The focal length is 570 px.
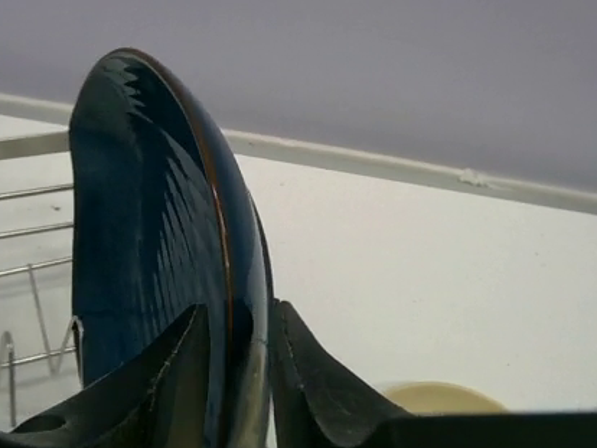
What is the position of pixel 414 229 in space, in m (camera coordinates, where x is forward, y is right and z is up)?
(0.471, 0.094, -0.005)

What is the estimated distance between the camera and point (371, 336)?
1.284ft

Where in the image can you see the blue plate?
[149, 254]

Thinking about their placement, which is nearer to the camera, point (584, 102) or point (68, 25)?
point (68, 25)

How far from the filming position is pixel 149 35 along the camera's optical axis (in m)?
0.439

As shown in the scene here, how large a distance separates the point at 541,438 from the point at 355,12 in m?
0.431

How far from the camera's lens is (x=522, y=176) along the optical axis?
0.558 metres

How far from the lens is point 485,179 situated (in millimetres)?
548

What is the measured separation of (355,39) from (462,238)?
0.594 ft

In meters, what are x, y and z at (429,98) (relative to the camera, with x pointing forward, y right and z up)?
(0.490, 0.109, 0.105)

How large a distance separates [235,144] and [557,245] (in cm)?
28.9

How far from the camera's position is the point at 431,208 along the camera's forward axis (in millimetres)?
493

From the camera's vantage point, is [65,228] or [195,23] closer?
[65,228]

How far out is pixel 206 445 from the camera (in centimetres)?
12.6

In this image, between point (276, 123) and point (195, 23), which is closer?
point (195, 23)

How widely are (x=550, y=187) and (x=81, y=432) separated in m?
0.565

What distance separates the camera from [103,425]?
7.0cm

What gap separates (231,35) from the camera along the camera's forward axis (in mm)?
441
